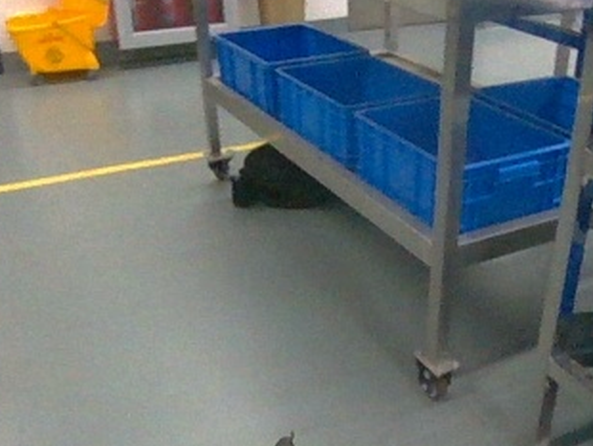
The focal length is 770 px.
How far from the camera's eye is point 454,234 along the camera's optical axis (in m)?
1.523

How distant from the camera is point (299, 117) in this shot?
7.055 ft

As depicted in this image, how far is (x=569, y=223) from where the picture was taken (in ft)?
4.193

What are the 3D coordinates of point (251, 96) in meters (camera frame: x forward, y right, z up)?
(2.466, -0.139, 0.390)

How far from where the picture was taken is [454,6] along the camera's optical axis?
134.0 centimetres

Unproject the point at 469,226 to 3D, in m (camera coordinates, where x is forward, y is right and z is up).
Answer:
(1.586, 0.360, -0.010)

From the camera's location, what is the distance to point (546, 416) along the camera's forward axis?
146.2 centimetres

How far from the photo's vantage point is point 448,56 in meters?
1.373

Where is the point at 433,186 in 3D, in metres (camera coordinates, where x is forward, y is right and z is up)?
(1.604, 0.285, 0.074)

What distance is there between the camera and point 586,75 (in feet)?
3.874

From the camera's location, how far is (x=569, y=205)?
127.0cm

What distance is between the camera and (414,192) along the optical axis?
1.672m
